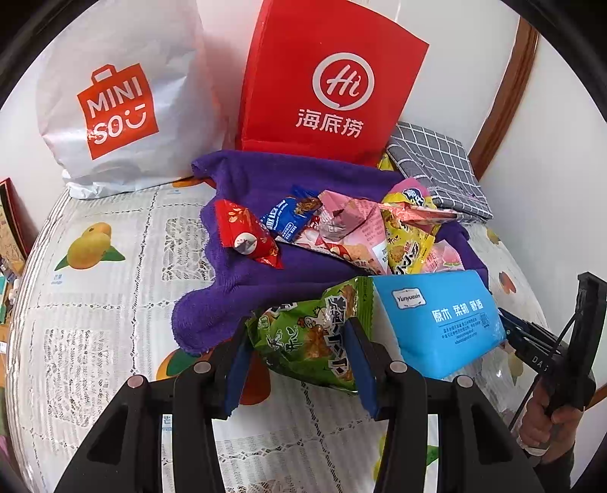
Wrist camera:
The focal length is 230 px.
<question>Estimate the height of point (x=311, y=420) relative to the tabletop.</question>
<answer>0.0 inches.</answer>
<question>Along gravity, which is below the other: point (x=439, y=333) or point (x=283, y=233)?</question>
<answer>Point (x=283, y=233).</answer>
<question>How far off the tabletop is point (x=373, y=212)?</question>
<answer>2.6 inches.</answer>
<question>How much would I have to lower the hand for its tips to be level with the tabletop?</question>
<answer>1.9 inches.</answer>
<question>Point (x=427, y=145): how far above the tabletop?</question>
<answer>3.2 inches.</answer>
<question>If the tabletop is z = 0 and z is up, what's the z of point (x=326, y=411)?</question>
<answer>0.0 inches.</answer>
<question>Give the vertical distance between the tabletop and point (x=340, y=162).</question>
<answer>1.3 inches.</answer>
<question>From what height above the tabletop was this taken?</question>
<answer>6.6 inches.</answer>
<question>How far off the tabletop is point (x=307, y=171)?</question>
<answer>0.7 inches.</answer>
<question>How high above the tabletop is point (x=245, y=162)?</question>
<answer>1.0 inches.</answer>
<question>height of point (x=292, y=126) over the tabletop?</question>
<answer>2.9 inches.</answer>
